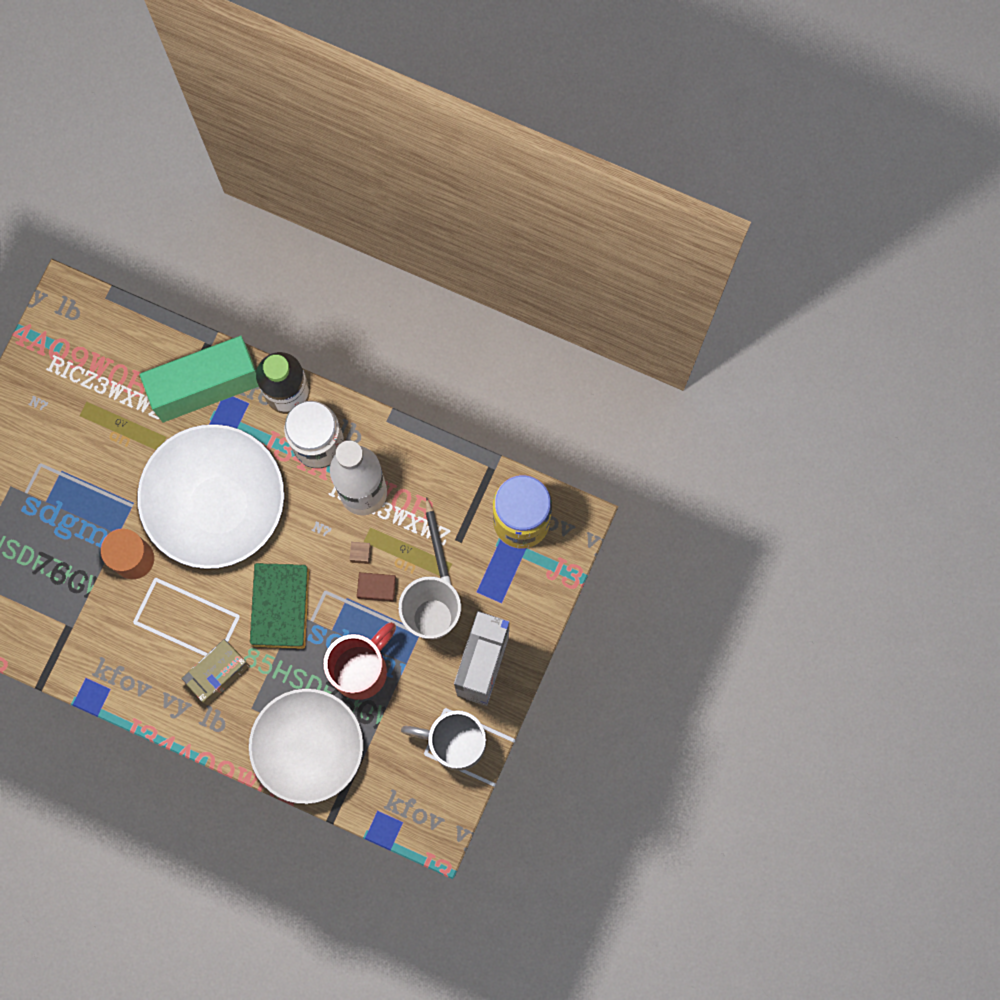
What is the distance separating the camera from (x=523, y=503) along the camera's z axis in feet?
7.345

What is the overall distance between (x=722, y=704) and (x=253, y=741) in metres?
0.920

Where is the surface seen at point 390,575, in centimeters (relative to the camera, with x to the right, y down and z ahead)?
(-13.5, 9.3, 233.2)

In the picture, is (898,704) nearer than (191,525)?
No

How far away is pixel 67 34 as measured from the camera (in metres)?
3.142

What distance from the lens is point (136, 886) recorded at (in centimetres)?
288.5

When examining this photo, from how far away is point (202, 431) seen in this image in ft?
7.642

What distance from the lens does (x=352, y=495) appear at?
2238 millimetres

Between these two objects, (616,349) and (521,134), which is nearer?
(521,134)

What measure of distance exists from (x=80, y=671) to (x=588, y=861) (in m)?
0.926

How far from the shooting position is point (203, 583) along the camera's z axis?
235.3 cm

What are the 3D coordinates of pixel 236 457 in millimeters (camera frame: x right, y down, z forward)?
(-330, -53, 2363)

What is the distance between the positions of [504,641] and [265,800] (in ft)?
2.766

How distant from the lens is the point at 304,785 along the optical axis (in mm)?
2295

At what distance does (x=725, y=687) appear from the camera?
9.651 ft

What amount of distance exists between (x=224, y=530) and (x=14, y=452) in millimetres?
287

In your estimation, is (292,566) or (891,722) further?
(891,722)
